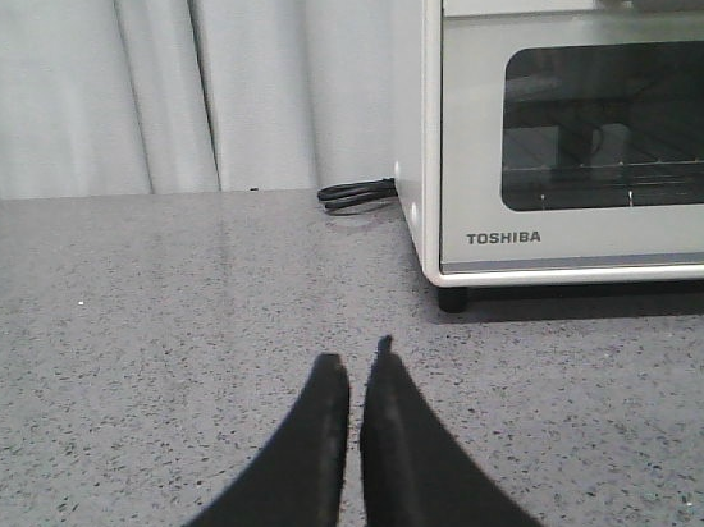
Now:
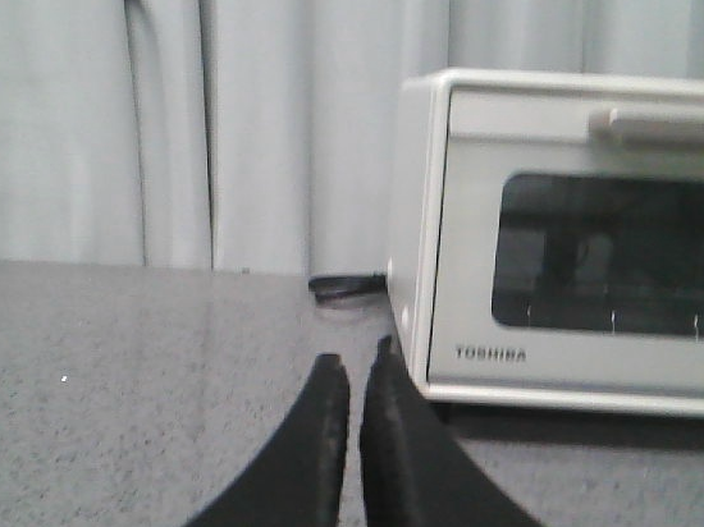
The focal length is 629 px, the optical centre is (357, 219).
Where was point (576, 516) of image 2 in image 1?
[598, 386]
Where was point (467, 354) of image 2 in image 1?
[480, 241]
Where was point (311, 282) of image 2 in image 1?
[320, 192]
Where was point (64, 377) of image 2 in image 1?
[81, 302]
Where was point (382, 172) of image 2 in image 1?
[382, 76]
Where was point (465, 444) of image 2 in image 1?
[483, 331]
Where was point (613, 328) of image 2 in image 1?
[631, 202]
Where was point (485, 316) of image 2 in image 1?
[496, 203]
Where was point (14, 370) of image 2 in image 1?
[33, 299]
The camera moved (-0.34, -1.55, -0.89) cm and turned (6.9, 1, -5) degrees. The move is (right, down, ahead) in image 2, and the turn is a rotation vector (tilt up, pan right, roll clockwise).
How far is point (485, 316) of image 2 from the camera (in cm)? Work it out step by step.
Match in image 1: (496, 203)
Lens distortion: small
Without the rotation = (496, 203) rotated by (-6.9, -1, 5) degrees = (483, 291)
Shift in y = 291 - 316 = -25 px
Pixels from centre = 291 - 219 = 72 px
Depth = (focal length * move down - pixels from centre * move ahead) / shift = (629 * (-1.55) - 72 * (-0.89)) / (-25) = (-974.95 - (-64.08)) / (-25) = -910.87 / (-25) = 36.4 cm
